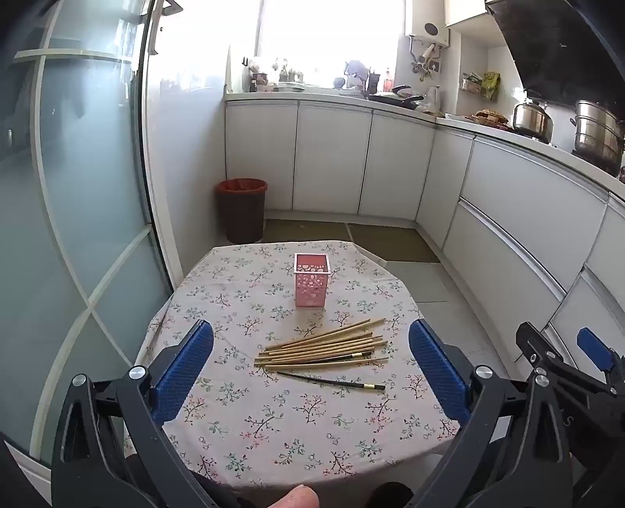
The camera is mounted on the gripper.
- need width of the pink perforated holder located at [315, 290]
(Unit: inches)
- 2.7 inches
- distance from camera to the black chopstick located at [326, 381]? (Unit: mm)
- 385 millimeters
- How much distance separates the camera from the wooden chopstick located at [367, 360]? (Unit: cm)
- 42.7 centimeters
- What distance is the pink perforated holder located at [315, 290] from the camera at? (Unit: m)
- 0.518 meters
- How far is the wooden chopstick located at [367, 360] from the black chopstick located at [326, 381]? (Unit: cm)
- 9.4 centimeters
